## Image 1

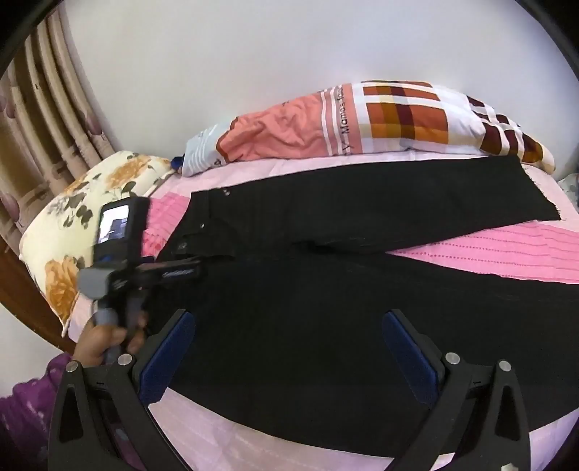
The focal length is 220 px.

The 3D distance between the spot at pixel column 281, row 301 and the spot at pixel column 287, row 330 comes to 4cm.
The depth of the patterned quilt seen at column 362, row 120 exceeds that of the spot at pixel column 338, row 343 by 16cm.
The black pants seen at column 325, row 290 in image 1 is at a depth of 25cm.
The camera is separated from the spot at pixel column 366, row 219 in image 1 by 30cm.
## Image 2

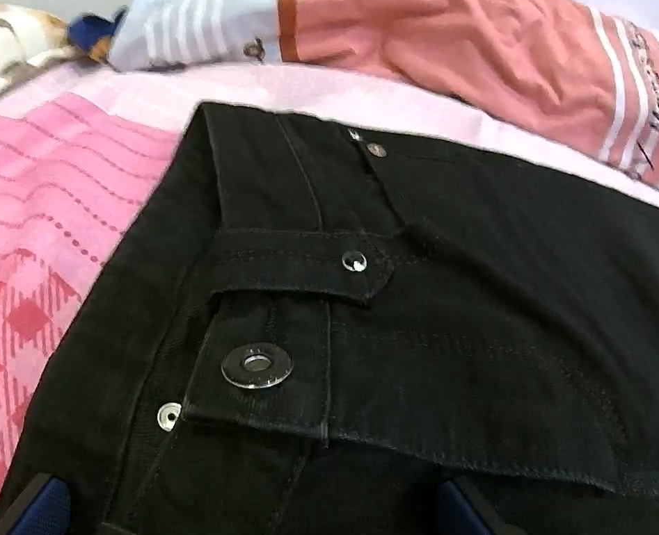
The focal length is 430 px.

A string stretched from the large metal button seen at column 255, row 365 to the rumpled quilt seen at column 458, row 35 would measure 32cm.
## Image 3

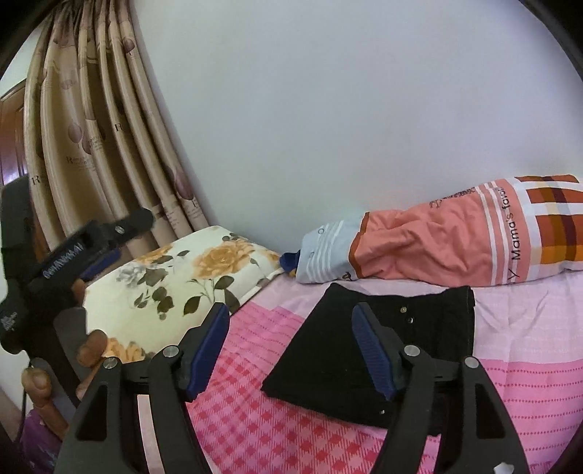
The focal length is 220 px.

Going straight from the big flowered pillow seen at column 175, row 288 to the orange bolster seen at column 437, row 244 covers 60cm.
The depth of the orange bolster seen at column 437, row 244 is 33cm.
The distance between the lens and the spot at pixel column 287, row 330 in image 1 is 23cm.
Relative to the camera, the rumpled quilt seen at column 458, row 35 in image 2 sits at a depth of 30cm.
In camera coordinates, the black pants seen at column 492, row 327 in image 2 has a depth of 13cm.
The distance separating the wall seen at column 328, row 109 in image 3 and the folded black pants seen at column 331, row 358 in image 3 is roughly 51cm.
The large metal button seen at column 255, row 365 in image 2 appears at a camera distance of 11cm.
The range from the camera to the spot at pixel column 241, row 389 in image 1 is 20cm.
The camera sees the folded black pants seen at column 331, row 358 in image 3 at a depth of 28cm.
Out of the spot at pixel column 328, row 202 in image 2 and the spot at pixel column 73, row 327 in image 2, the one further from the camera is the spot at pixel column 328, row 202 in image 2.
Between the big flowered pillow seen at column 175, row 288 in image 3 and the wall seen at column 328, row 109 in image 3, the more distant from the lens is the big flowered pillow.
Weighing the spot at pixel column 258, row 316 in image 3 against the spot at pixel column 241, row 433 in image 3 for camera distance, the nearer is the spot at pixel column 241, row 433 in image 3.
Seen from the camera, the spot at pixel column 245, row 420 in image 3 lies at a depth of 25cm.
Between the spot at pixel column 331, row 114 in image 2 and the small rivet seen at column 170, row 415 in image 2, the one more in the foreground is the small rivet seen at column 170, row 415 in image 2.
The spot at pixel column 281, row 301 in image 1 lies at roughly 25cm from the camera.
